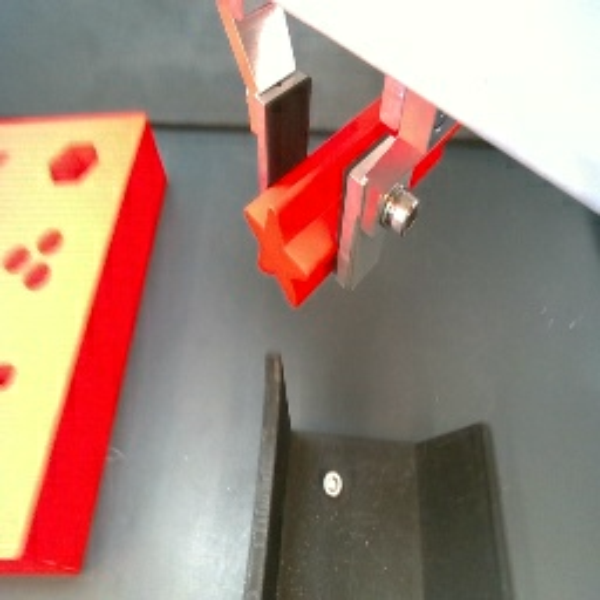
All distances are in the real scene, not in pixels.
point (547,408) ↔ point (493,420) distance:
1.3 inches
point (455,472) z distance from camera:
7.0 inches
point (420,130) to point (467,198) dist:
8.4 inches
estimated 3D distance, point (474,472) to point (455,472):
0.4 inches
